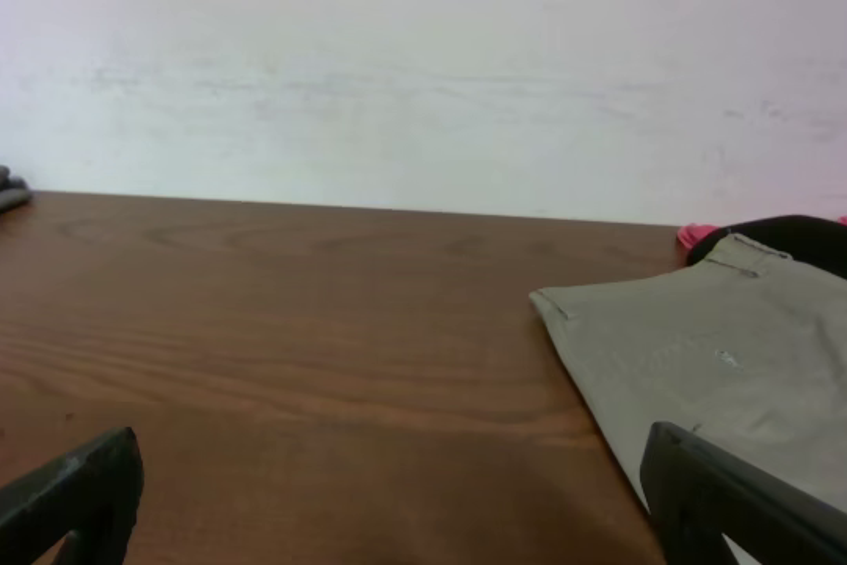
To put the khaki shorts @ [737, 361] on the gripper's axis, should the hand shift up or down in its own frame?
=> down
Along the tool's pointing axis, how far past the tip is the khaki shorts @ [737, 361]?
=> about 21.4 centimeters
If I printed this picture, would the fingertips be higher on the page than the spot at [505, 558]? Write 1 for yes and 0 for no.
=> 1
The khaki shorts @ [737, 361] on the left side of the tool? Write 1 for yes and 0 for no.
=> 0
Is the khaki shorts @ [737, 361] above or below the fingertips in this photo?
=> above
